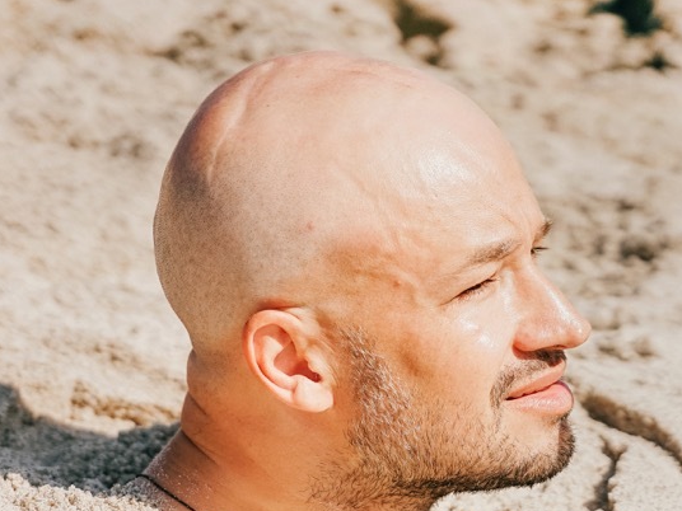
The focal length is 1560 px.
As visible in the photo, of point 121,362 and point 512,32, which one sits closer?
point 121,362

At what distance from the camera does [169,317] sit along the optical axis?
366 centimetres

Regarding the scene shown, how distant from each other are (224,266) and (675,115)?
2.03 m

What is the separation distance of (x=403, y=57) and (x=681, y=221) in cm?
99

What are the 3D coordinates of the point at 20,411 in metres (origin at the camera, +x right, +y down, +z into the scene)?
(-0.66, 0.32, 3.25)

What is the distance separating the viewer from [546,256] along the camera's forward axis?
12.9ft

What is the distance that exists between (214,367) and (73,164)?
62.6 inches

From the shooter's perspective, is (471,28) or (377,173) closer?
(377,173)

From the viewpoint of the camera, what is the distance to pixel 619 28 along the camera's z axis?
14.7 feet

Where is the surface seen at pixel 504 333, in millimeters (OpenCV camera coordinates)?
(275, 131, 2608)

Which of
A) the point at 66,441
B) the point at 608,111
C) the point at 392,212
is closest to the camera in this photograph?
the point at 392,212

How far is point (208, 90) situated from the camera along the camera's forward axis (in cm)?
432

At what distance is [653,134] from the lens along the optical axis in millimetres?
4165

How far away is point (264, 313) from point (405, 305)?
228mm

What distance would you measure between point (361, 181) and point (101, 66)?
6.81 ft

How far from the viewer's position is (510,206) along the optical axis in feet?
8.55

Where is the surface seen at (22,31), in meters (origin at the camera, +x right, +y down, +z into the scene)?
(-0.89, -0.63, 4.53)

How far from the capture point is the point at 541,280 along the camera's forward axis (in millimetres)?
2664

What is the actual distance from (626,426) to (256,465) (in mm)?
985

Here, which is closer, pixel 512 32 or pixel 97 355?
pixel 97 355

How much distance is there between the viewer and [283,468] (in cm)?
266

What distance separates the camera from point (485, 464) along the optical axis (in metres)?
2.62

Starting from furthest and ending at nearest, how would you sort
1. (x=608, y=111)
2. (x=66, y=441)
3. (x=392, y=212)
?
(x=608, y=111) → (x=66, y=441) → (x=392, y=212)
